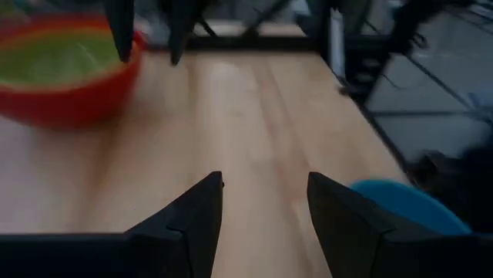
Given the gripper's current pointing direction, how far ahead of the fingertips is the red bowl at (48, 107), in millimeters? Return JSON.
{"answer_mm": 220}
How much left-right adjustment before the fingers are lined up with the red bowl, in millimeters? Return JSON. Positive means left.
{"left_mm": 271}
